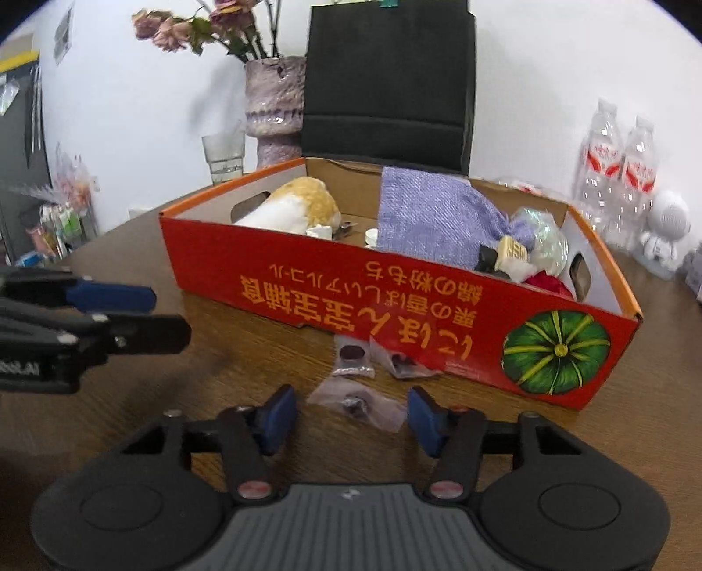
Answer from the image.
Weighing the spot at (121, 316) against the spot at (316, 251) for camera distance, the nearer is the spot at (121, 316).
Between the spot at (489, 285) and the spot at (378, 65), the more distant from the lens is the spot at (378, 65).
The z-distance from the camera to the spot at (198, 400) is 169 millimetres.
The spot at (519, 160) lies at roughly 436 millimetres from the camera.
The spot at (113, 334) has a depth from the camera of 108 millimetres.
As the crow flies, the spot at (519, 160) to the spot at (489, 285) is 433 millimetres.
